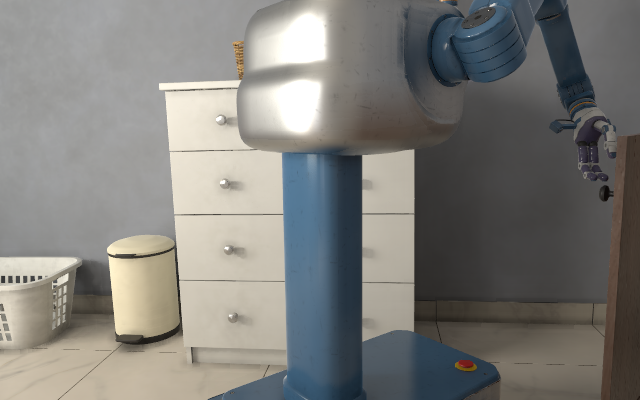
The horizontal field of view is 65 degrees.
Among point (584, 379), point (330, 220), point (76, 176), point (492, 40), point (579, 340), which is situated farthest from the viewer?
point (76, 176)

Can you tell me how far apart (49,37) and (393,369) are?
74.76 inches

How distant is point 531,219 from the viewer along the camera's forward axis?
195.7 centimetres

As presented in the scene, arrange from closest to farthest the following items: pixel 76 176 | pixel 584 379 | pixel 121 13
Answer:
pixel 584 379, pixel 121 13, pixel 76 176

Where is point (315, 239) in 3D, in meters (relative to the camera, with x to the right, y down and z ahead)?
(-0.008, 0.070, 0.892)

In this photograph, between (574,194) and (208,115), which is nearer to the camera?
(208,115)

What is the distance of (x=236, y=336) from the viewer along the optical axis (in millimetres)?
1696

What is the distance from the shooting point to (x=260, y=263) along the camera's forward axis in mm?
1644

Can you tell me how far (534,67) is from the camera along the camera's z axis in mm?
1868

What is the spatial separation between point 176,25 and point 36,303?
118.6 centimetres

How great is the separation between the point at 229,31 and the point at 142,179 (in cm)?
70.8

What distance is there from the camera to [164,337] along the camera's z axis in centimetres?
195.2

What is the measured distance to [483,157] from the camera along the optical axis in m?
1.942

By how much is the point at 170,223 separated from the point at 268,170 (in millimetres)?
748

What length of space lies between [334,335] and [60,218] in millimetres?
1740

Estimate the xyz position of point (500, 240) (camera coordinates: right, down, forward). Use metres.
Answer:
(0.707, 0.159, 1.984)

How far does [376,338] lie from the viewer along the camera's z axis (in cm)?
129.7

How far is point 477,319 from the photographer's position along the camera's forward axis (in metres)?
2.036

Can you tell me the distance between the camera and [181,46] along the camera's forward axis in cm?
201.6

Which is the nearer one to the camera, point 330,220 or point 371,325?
point 330,220

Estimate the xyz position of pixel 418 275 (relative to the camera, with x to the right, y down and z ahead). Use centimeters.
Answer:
(39.8, 30.5, 204.6)

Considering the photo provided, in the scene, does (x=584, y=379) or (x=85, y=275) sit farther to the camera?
(x=85, y=275)

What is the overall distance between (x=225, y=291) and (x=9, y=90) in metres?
1.337
